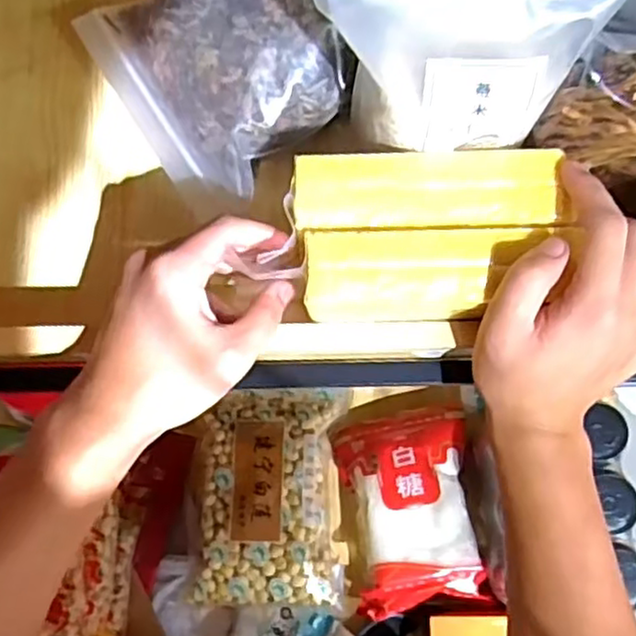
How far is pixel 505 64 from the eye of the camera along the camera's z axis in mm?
319

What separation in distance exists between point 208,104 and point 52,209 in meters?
0.134

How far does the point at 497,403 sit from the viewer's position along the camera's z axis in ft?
1.211

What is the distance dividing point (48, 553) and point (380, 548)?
0.407 metres

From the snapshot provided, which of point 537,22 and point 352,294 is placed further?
point 352,294

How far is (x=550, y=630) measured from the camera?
32.8 centimetres

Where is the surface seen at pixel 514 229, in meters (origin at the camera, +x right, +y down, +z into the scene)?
(0.103, -0.046, 0.362)

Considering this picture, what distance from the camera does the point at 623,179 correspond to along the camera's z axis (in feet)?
1.335

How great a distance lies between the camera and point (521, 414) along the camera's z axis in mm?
363

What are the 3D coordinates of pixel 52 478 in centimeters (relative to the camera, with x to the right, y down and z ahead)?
(-12.4, 7.5, 32.8)

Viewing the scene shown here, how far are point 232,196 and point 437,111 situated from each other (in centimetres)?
14.1

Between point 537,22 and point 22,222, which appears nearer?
point 537,22

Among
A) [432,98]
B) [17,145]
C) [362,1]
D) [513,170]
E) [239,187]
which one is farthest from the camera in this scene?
[17,145]

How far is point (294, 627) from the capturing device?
715mm

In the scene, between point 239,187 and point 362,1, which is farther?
point 239,187

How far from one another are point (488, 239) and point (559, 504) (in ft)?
0.461

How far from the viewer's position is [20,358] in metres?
0.402

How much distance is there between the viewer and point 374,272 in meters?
0.357

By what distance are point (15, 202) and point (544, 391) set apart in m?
0.351

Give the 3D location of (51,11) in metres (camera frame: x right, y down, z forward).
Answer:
(-0.178, -0.204, 0.483)

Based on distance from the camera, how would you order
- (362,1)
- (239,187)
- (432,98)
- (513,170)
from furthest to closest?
(239,187)
(513,170)
(432,98)
(362,1)

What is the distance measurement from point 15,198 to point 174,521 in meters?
0.431

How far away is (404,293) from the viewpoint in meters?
0.362
